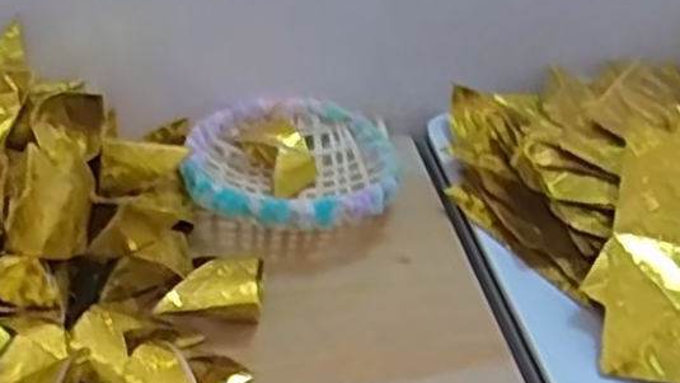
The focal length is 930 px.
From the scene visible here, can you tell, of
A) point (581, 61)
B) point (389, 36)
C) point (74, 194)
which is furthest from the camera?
point (389, 36)

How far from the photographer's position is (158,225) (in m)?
0.461

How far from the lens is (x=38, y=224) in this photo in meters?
0.408

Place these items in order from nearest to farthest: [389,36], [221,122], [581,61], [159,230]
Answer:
1. [159,230]
2. [221,122]
3. [581,61]
4. [389,36]

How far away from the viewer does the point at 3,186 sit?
441mm

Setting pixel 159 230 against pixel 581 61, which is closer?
pixel 159 230

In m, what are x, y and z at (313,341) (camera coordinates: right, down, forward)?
(-0.013, 0.073, 0.451)

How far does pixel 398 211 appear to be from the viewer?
53.5cm

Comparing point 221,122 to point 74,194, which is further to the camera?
point 221,122

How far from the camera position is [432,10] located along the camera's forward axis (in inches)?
39.79

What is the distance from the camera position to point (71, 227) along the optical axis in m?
0.412

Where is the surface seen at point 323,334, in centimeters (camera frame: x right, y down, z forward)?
(-0.8, 7.0, 45.5)

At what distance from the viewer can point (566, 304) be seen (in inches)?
18.39

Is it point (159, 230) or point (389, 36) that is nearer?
point (159, 230)

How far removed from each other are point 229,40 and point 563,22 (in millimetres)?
425

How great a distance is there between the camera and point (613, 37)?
2.814ft

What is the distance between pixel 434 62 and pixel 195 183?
588mm

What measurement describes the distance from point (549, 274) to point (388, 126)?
0.525 ft

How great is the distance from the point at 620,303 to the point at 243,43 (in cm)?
77.2

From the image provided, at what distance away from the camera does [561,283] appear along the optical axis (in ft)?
1.574

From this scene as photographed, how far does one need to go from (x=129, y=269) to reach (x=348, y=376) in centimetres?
12.2

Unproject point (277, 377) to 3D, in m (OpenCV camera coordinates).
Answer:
(-0.029, 0.086, 0.433)

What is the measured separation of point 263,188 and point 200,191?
0.065 metres
